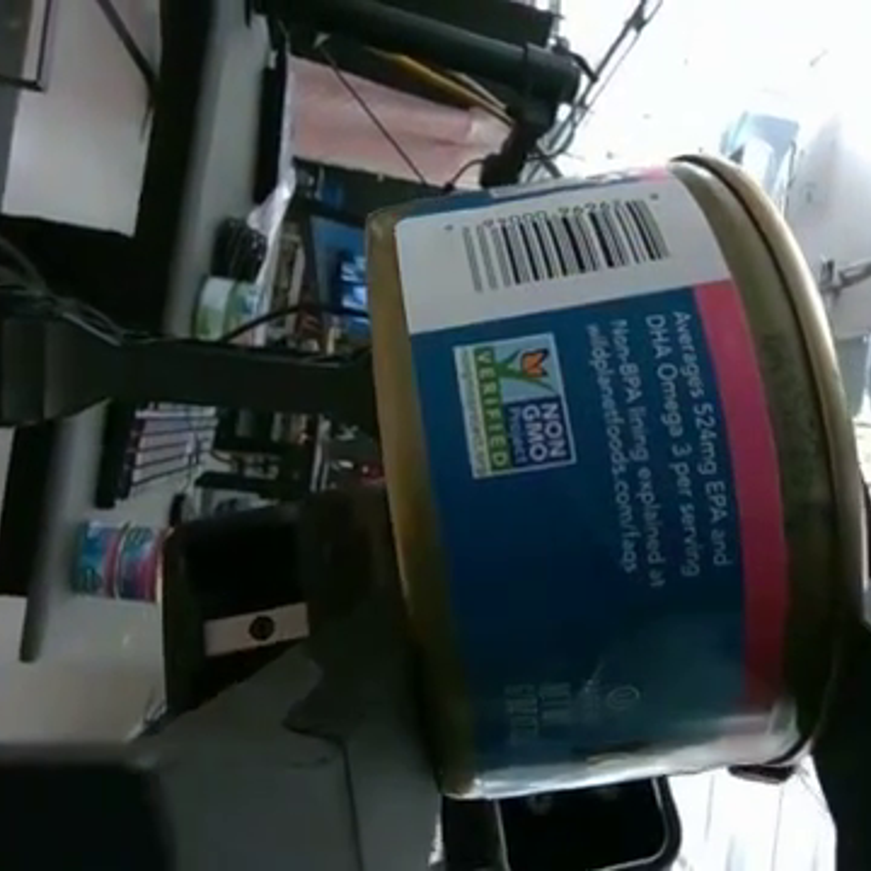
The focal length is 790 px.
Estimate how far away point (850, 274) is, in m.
3.33
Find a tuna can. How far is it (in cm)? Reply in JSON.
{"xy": [625, 485], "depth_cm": 8.0}
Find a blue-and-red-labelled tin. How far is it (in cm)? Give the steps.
Pixel: (119, 552)
Opposite edges: (114, 599), (123, 524)
Apparent span = √((123 - 114)² + (599 - 524)²) = 76 px
Actual span ≈ 7.9 cm
Distance = focal length × actual span / apparent span = 790 × 7.9 / 76 = 82.1 cm
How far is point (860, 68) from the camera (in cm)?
356.6
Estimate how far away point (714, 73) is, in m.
4.17
